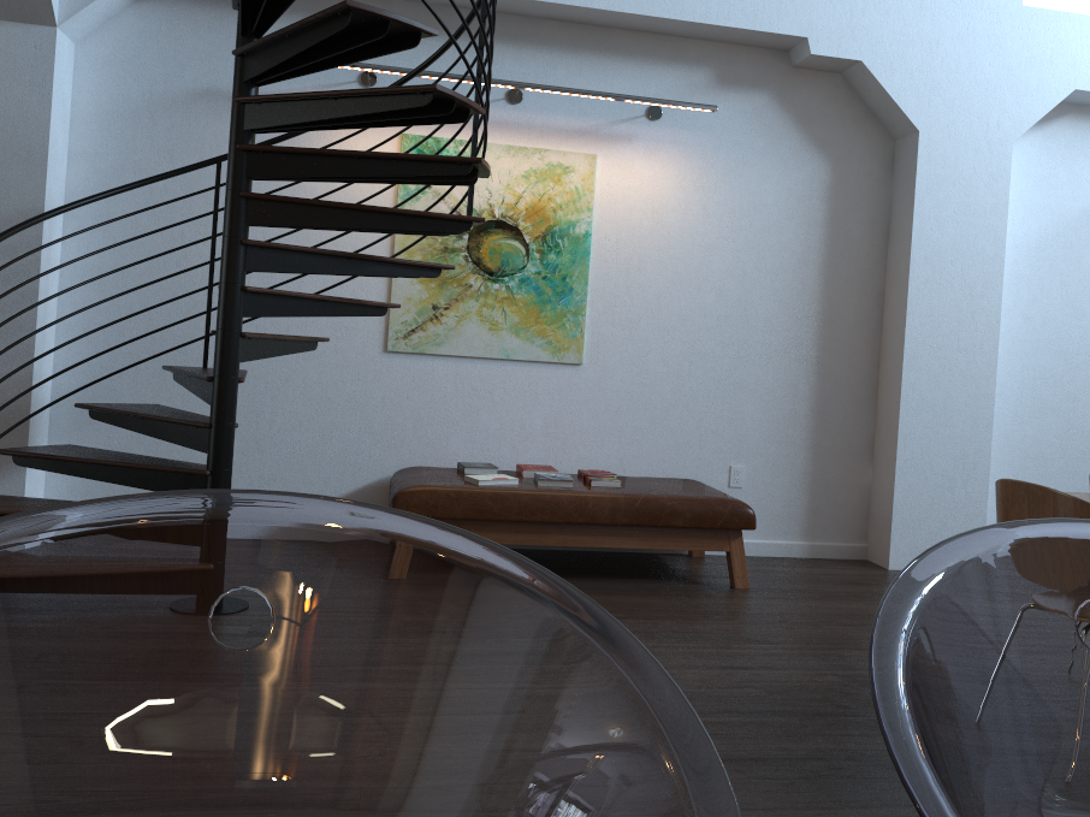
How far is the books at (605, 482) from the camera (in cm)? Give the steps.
Edge pixels: (583, 481), (622, 481)
Actual size: about 20.3 cm
Size in the image = 622 - 583 = 39 px
Focal length: about 1070 px
Distance from the camera = focal length * actual size / size in the image = 1070 * 20.3 / 39 = 556.9 cm
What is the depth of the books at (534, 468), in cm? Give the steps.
Edge pixels: (515, 471), (557, 471)
Actual size: about 22.6 cm
Size in the image = 557 - 515 = 42 px
Distance from the camera = focal length * actual size / size in the image = 1070 * 22.6 / 42 = 575.8 cm
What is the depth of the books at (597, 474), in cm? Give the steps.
Edge pixels: (577, 474), (617, 474)
Actual size: about 21.6 cm
Size in the image = 617 - 577 = 40 px
Distance from the camera = focal length * actual size / size in the image = 1070 * 21.6 / 40 = 577.8 cm
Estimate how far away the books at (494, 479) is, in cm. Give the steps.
Edge pixels: (464, 480), (518, 479)
Actual size: about 27.1 cm
Size in the image = sqrt((518 - 464)^2 + (480 - 479)^2) = 54 px
Distance from the camera = focal length * actual size / size in the image = 1070 * 27.1 / 54 = 537.0 cm
